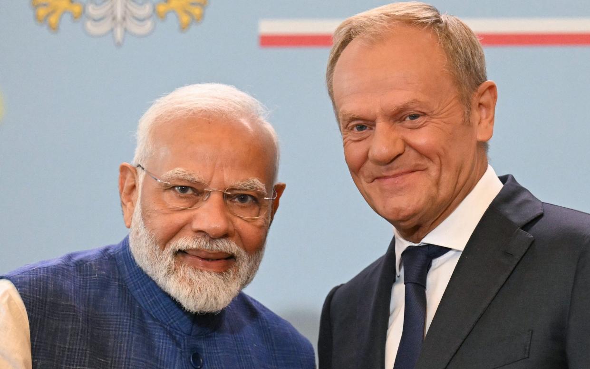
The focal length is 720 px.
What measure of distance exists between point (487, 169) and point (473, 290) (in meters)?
0.49

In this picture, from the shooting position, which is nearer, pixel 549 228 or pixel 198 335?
pixel 549 228

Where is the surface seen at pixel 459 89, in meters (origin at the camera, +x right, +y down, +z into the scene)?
(0.53, -0.31, 2.34)

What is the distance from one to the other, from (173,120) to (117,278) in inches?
23.7

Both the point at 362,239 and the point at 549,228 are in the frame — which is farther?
the point at 362,239

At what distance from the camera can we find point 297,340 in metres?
2.91

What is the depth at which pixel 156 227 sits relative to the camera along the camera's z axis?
2.53 meters

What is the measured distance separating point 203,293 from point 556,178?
174cm

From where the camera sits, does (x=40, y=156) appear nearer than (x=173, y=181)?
No

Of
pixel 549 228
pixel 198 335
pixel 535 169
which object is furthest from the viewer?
pixel 535 169

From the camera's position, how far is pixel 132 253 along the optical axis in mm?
2617

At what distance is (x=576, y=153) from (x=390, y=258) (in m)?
1.20

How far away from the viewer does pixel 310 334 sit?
11.1 ft

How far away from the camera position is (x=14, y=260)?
3.39m

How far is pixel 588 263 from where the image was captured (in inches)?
79.6

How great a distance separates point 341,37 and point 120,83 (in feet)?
4.46

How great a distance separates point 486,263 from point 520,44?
1.51 meters

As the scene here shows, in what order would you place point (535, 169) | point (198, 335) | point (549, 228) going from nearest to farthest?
point (549, 228)
point (198, 335)
point (535, 169)

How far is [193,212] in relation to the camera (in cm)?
249

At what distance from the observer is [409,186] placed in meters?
2.32

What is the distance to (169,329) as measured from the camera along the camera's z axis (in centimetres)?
254

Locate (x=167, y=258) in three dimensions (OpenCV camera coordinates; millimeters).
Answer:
(-446, 260, 2516)

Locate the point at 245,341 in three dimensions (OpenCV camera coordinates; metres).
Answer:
(-0.19, 0.60, 2.74)
